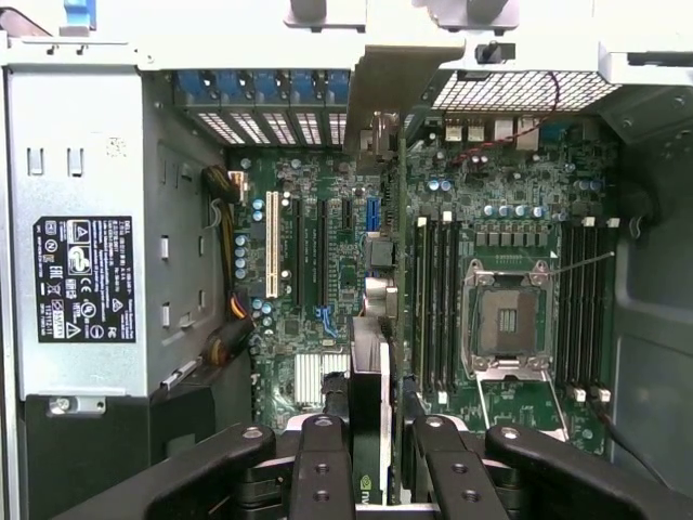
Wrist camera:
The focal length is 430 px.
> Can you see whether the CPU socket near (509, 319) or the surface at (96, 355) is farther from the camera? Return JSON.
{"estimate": "CPU socket near (509, 319)"}
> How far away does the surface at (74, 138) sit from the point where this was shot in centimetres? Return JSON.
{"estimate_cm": 20.8}
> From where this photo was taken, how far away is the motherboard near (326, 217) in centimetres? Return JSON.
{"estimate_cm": 35.3}
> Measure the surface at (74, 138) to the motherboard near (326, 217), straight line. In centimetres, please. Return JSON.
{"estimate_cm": 18.9}
